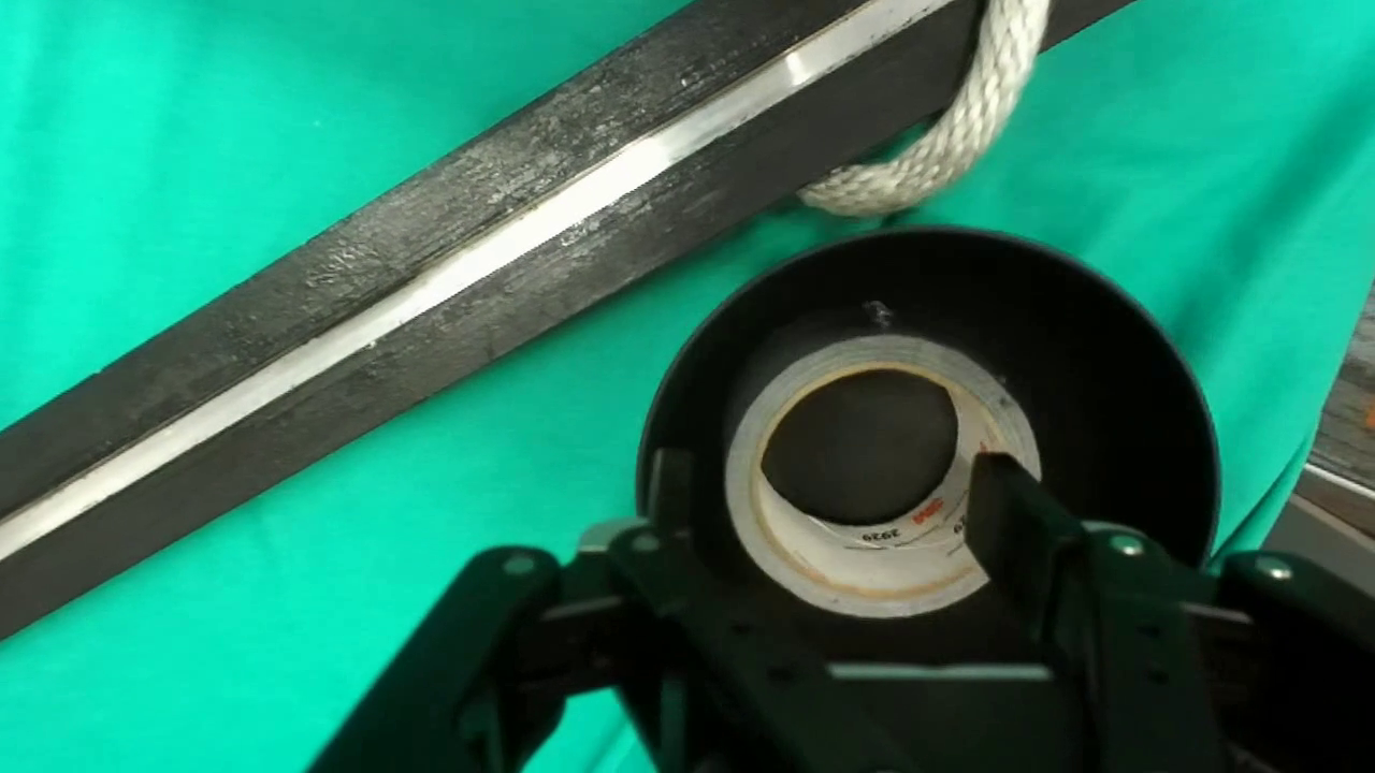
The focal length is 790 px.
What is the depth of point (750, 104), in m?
0.25
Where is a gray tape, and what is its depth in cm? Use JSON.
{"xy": [838, 559], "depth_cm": 27.9}
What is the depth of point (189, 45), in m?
0.27
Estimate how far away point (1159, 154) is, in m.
0.27
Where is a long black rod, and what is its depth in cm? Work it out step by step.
Pixel: (355, 264)
Endpoints: (410, 179), (507, 352)
Span in pixels = √((507 − 410)² + (352 − 179)²) = 198 px
Physical span ≈ 6.6 cm
Depth = focal length × physical span ÷ span in pixels = 790 × 6.6 ÷ 198 = 26.3 cm
